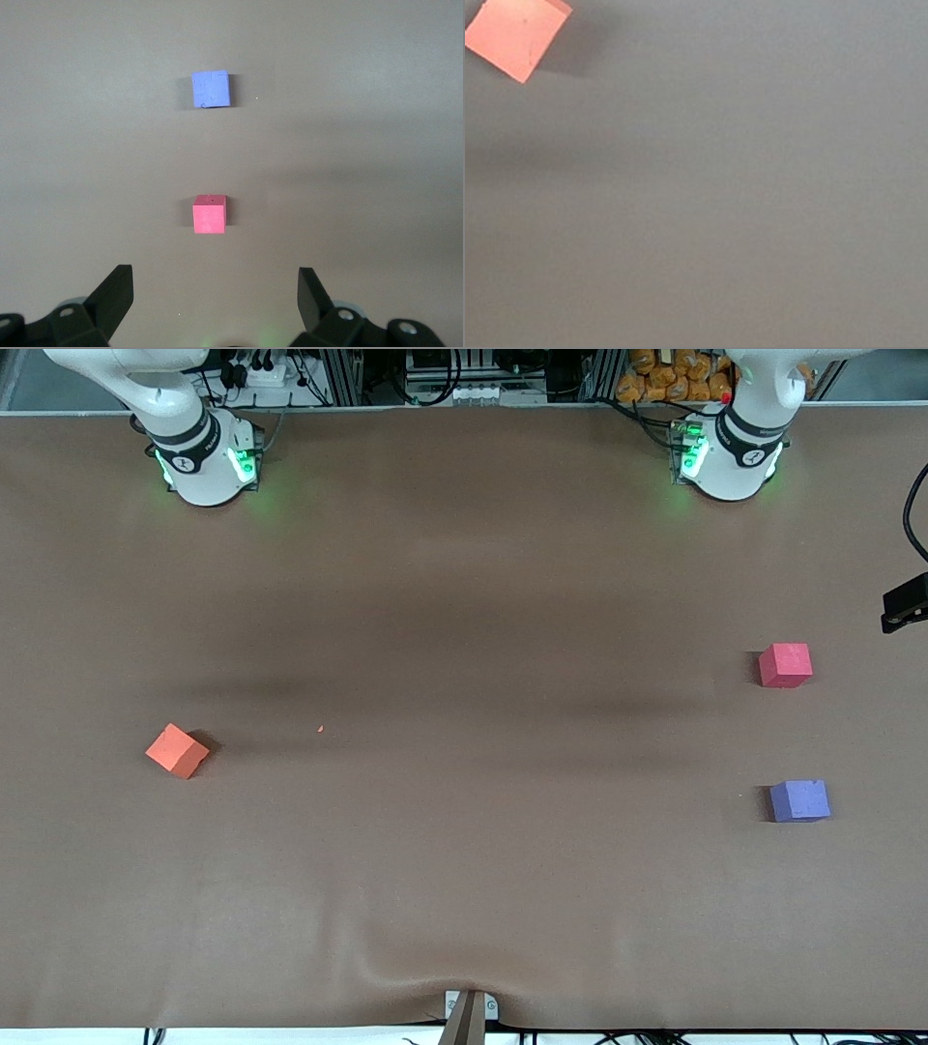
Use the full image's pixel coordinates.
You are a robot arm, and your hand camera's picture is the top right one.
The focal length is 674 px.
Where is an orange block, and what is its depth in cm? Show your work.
Pixel: (516, 25)
Endpoints: (483, 3), (549, 45)
Span in the image = √((549 − 483)² + (45 − 3)²) = 78 px
Real span ≈ 5.8 cm
Depth = focal length × real span / span in the image = 674 × 5.8 / 78 = 50.1 cm
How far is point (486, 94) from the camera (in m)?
0.582
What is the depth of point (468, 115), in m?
0.587
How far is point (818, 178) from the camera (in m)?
0.603
